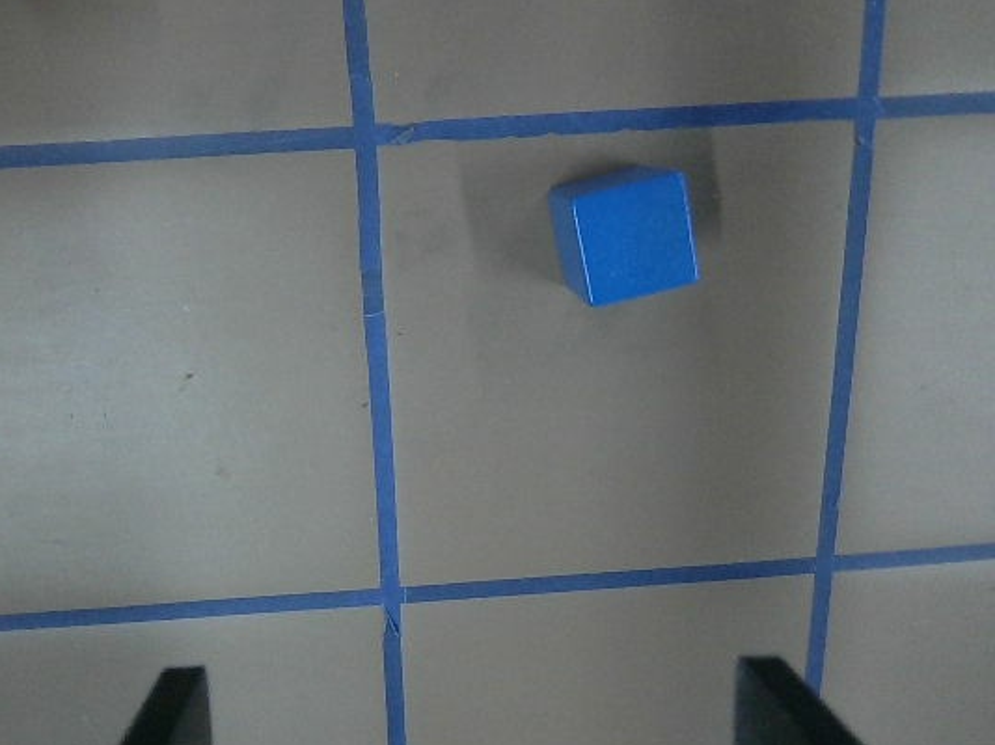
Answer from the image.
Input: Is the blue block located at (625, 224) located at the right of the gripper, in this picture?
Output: Yes
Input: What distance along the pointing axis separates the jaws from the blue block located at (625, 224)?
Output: 0.220 metres
